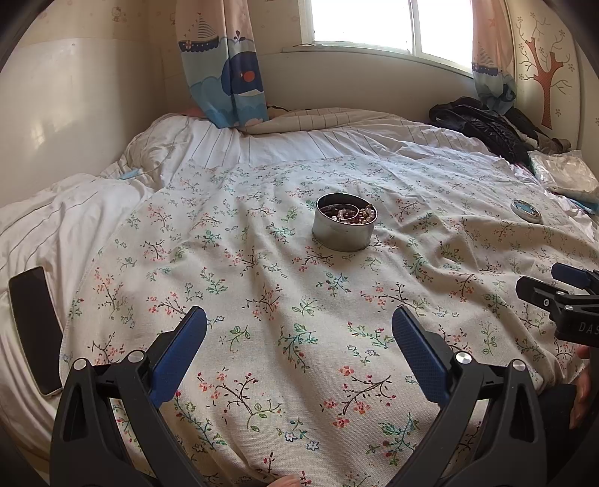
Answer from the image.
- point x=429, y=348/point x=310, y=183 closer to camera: point x=429, y=348
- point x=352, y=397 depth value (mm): 143
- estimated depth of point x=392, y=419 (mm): 121
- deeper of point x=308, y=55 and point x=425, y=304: point x=308, y=55
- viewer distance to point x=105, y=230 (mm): 273
